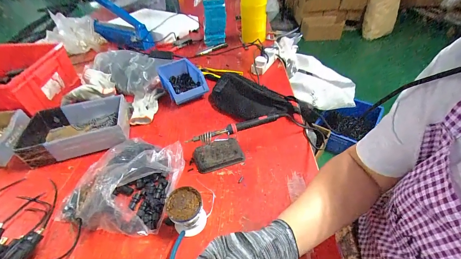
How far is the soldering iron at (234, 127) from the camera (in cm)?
52.2
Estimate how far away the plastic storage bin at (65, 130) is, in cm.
61.5
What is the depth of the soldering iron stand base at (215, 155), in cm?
56.4
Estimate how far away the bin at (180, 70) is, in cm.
76.9
